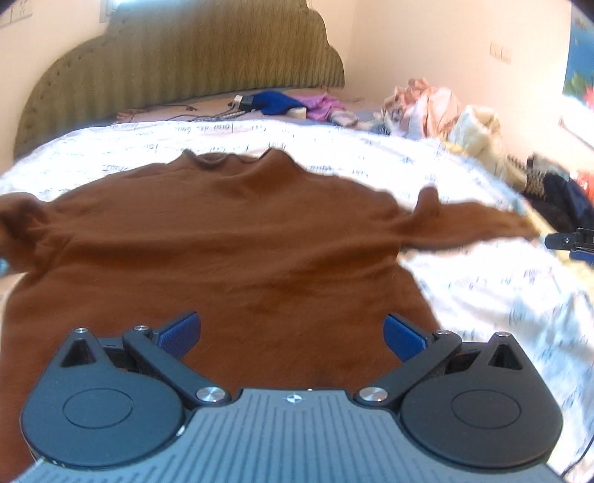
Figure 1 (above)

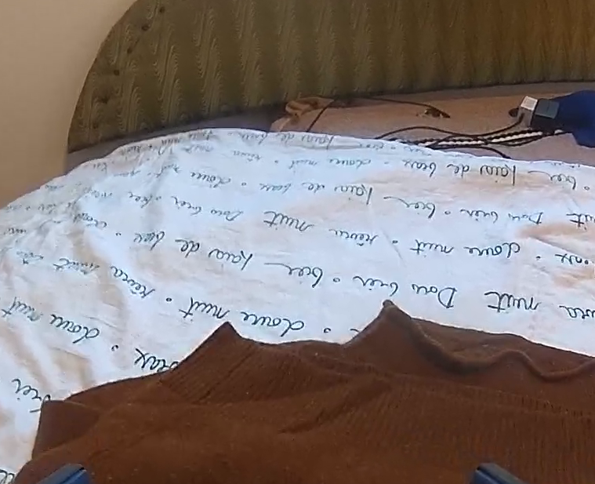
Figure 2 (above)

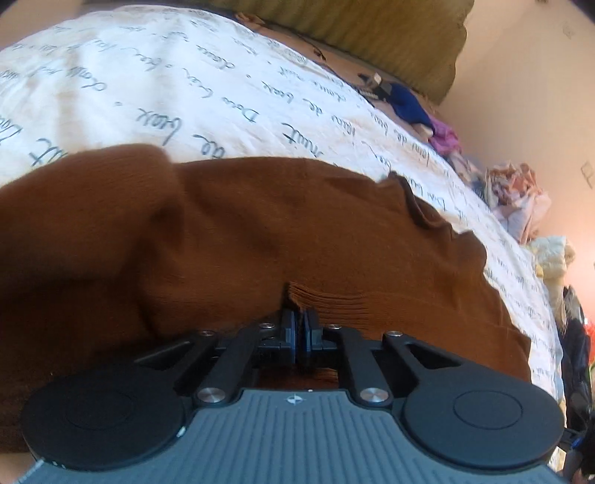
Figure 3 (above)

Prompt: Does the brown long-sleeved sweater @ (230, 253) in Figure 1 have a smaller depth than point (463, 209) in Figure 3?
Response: yes

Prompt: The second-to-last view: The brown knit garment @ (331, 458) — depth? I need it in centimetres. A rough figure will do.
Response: 28 centimetres

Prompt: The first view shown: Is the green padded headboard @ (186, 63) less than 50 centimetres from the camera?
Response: no

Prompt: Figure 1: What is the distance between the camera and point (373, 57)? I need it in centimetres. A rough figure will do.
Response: 168 centimetres

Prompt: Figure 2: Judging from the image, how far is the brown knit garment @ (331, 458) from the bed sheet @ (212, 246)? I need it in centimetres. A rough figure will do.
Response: 24 centimetres

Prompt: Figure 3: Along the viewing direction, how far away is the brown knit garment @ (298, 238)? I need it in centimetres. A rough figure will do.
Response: 16 centimetres

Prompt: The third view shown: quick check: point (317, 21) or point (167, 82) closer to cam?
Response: point (167, 82)

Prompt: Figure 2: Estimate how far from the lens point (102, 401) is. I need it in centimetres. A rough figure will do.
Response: 32 centimetres

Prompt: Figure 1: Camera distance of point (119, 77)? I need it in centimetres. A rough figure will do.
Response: 68 centimetres

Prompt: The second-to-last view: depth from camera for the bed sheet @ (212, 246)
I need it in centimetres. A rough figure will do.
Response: 48 centimetres

